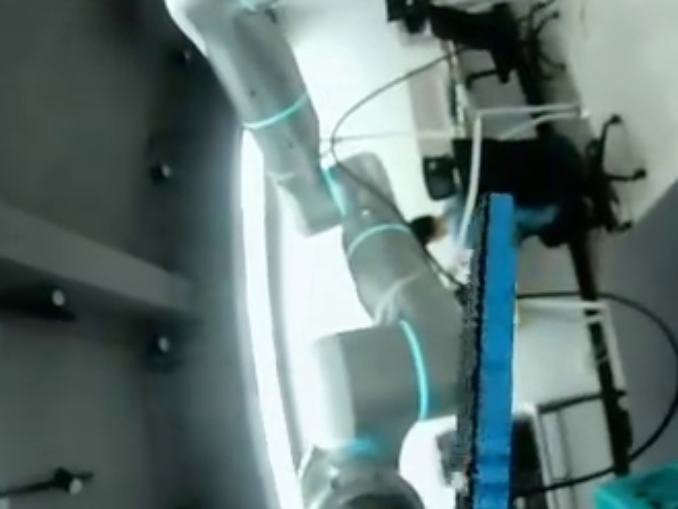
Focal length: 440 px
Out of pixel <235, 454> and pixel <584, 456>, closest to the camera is pixel <584, 456>.
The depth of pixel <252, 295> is 3.23 m.
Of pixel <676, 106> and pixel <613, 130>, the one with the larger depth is pixel <613, 130>.
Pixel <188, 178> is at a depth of 3.83 m.
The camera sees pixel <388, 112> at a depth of 3.79 m.
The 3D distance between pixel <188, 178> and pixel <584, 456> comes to 4.02 m.
